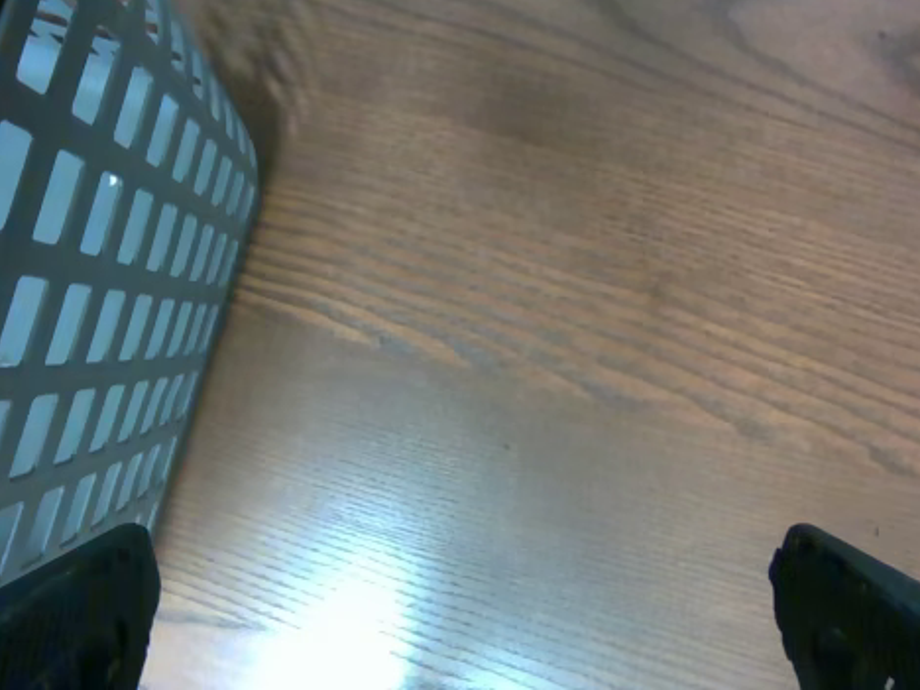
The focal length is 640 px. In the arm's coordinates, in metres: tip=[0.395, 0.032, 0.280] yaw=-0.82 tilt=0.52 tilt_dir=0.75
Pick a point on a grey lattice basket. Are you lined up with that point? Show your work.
Grey lattice basket: pixel (32, 248)
Going straight down, the gripper lands at: (455, 424)
Gap right in the picture ≈ -0.118 m
Gap up in the picture ≈ 0.062 m
Picture right, in the arm's axes = (cos(yaw), sin(yaw)) = (cos(-0.82), sin(-0.82)) = (0.682, -0.731)
Picture up, in the arm's axes = (-sin(yaw), cos(yaw)) = (0.731, 0.682)
Move = gap right * picture right + gap up * picture up = -0.118 * (0.682, -0.731) + 0.062 * (0.731, 0.682) = (-0.035, 0.129) m
New position = tip + move = (0.395, 0.032) + (-0.035, 0.129) = (0.360, 0.161) m
Distance to move = sqrt((-0.035)^2 + 0.129^2) = 0.134 m
Lined up (within 0.02 m)? 0.134 >= 0.02, so no
